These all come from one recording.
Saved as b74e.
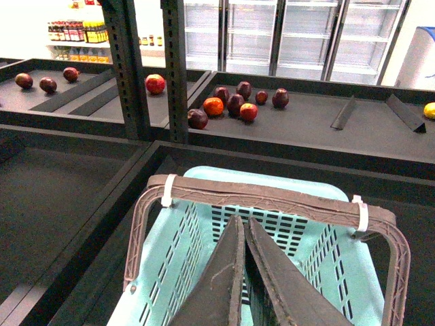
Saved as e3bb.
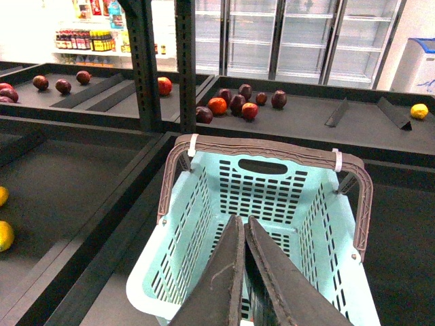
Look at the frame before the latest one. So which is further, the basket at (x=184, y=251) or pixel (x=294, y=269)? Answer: The basket at (x=184, y=251) is the farther one.
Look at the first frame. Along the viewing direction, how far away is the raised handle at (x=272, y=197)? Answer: I'd estimate 11.1 inches.
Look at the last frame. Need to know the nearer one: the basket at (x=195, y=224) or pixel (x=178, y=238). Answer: Pixel (x=178, y=238) is nearer.
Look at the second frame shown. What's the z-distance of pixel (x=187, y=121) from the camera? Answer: Maybe 36.0 inches.
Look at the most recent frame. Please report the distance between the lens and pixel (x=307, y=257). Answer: 20.5 inches or so.
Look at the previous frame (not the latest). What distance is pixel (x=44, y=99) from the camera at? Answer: Somewhere near 50.7 inches.
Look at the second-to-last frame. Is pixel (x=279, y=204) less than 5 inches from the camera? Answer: no
